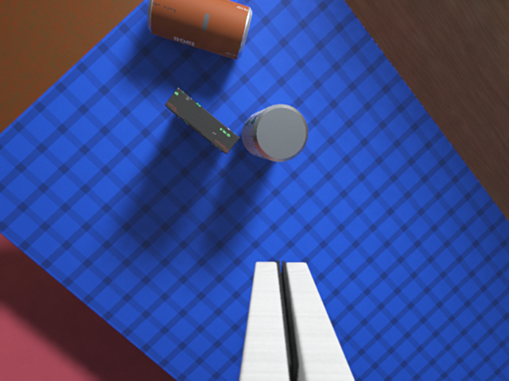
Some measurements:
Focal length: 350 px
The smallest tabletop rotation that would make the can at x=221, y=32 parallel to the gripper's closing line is 14 degrees.
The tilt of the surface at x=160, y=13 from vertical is 63 degrees.
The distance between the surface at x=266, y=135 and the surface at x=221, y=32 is 14.7cm.
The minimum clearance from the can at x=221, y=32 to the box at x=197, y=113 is 6.8cm.
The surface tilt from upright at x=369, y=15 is 0 degrees.
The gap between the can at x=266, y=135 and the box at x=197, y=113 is 1.6cm.
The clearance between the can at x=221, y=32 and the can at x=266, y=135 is 7.5cm.
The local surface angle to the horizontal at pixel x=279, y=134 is 0 degrees.
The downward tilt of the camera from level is 78 degrees.
